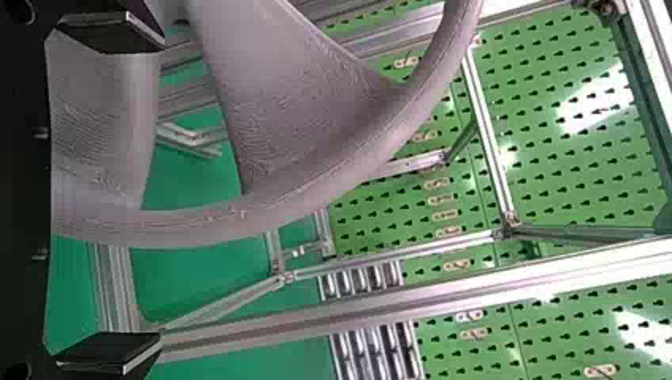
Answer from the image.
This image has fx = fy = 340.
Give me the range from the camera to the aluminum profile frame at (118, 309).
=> 268 millimeters
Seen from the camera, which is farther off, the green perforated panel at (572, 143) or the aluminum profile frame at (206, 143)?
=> the green perforated panel
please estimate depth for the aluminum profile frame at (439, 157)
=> 1013 millimeters
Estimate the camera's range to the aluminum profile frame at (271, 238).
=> 650 millimeters
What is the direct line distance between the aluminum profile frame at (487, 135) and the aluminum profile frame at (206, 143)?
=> 456 millimeters
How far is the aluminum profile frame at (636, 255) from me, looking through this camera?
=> 211 millimeters
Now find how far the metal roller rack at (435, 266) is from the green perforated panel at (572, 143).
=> 539 millimeters
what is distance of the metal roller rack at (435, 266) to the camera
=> 1020 millimeters
